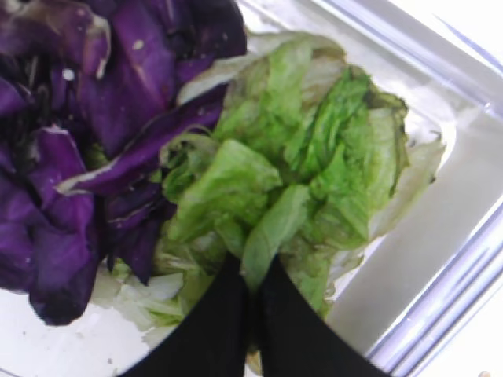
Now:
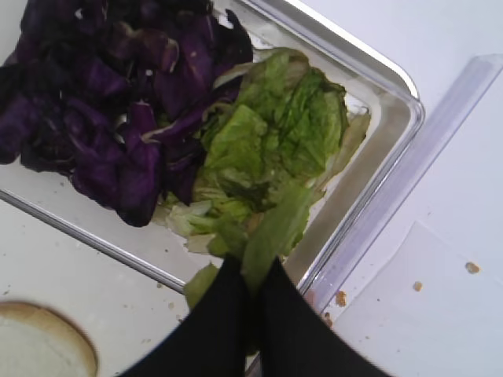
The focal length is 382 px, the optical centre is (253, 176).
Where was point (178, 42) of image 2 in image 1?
[109, 23]
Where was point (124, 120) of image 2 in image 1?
[32, 154]
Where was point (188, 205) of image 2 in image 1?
[145, 283]
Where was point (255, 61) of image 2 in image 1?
[250, 54]
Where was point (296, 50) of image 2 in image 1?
[324, 37]
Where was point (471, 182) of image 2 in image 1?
out of view
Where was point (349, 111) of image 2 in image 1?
[409, 140]
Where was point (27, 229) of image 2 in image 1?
out of view
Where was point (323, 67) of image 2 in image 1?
[369, 65]
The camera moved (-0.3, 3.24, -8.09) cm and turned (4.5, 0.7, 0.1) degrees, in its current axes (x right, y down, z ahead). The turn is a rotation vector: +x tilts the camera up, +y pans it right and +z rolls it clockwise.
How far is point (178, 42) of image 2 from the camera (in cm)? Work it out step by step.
Match in image 1: (109, 23)
Lens distortion: small
Without the rotation = (109, 23) rotated by (-4.5, -0.7, -0.1) degrees = (107, 56)
Disparity in x = 107 − 178 = -71 px
Pixels from centre = 107 − 253 = -146 px
Depth = (focal length × move right − pixels from centre × move ahead) ÷ disparity = (382 × (-0.3) − (-146) × (-8.09)) ÷ (-71) = (-114.6 − 1181.14) ÷ (-71) = -1295.74 ÷ (-71) = 18.2 cm
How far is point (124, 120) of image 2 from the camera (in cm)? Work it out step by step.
Match in image 1: (32, 154)
Lens distortion: small
Without the rotation = (32, 154) rotated by (-4.5, -0.7, -0.1) degrees = (26, 184)
Disparity in x = 26 − 124 = -98 px
Pixels from centre = 26 − 253 = -227 px
Depth = (focal length × move right − pixels from centre × move ahead) ÷ disparity = (382 × (-0.3) − (-227) × (-8.09)) ÷ (-98) = (-114.6 − 1836.43) ÷ (-98) = -1951.03 ÷ (-98) = 19.9 cm
